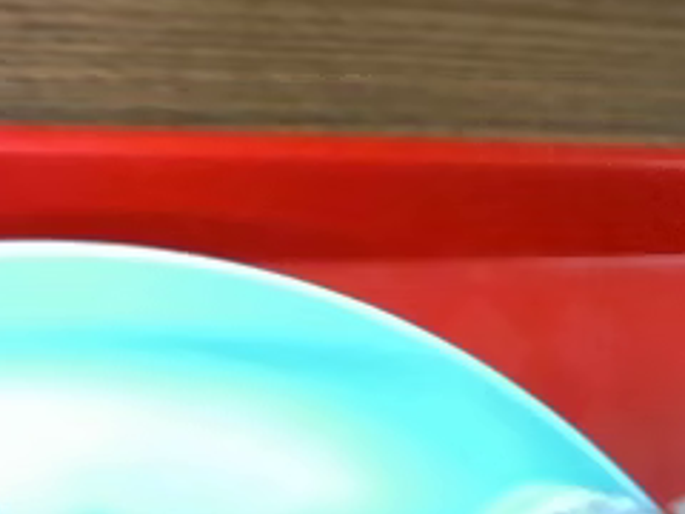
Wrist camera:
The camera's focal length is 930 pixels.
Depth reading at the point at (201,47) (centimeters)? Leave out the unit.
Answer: 16.4
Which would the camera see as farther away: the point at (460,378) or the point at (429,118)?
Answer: point at (429,118)
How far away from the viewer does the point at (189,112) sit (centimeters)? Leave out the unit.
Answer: 15.8
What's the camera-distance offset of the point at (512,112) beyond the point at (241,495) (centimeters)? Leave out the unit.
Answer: 4.5
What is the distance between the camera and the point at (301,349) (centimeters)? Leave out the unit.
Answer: 12.2
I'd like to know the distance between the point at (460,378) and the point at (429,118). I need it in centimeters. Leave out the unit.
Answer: 6.3
